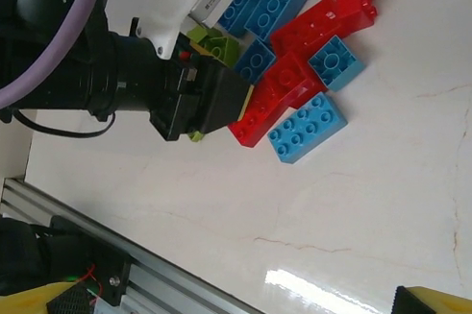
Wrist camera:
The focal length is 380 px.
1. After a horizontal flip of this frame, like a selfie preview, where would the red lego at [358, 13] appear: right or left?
left
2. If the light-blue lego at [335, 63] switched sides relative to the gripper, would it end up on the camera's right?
no
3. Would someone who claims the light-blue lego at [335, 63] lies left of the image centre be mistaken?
yes
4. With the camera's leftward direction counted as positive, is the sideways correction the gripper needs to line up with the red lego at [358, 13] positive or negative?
negative
